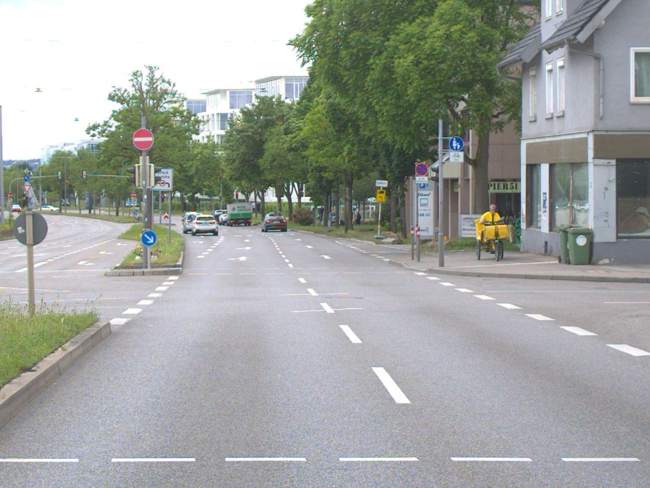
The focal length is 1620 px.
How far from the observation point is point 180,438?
11.1 metres

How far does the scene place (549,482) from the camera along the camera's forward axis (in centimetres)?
942

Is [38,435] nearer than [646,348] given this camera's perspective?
Yes

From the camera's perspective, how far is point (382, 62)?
61.4 meters

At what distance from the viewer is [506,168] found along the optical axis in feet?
245

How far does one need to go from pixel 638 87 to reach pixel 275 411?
3292 cm

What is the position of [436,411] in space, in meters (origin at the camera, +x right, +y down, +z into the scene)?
(0.87, 1.30, 12.64)

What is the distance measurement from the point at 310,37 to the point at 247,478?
54791 mm

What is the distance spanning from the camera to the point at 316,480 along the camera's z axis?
370 inches

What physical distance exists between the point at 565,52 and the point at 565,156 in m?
3.83

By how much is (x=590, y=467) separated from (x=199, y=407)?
3.80m

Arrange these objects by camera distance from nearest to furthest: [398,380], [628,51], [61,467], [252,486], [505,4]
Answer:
[252,486] < [61,467] < [398,380] < [628,51] < [505,4]

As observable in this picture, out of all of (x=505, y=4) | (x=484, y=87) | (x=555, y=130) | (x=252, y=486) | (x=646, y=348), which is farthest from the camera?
(x=484, y=87)

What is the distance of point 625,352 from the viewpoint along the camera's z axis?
1843 centimetres

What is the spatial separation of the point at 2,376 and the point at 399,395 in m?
3.38

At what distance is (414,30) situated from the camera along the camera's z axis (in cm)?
5935

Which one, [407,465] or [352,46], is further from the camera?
[352,46]

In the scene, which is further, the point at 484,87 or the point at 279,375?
the point at 484,87

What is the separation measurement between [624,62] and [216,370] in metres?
30.3

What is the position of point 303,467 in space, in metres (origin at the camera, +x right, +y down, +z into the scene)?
(-0.13, 1.35, 9.80)

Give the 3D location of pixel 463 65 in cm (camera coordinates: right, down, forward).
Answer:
(499, -637, 5832)

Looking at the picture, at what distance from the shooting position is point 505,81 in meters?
61.3

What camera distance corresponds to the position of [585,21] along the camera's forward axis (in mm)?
45913
